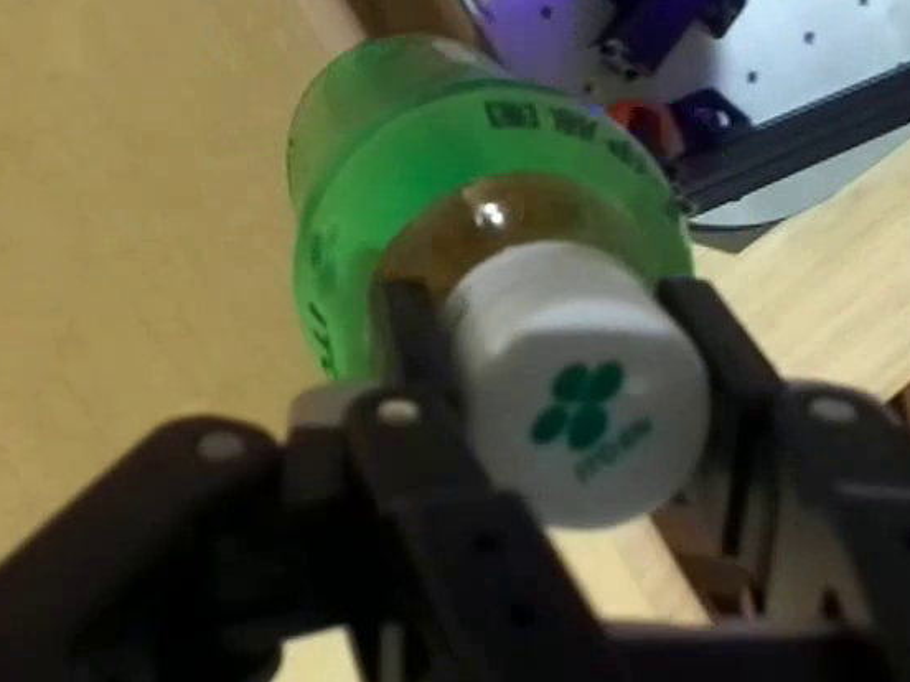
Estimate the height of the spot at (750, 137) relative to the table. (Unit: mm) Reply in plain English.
Its height is 17 mm.

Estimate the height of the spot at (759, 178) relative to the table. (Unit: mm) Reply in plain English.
It's 17 mm up.

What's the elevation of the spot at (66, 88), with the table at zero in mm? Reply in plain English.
Its height is 0 mm.

